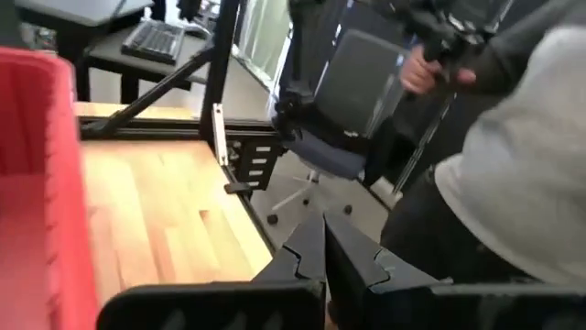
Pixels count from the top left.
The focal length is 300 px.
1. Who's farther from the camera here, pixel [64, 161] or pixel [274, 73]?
pixel [274, 73]
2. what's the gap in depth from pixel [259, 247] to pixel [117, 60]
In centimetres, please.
32.5 cm
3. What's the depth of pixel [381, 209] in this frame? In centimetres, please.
224.8 cm
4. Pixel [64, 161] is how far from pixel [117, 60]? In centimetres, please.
72.7 cm
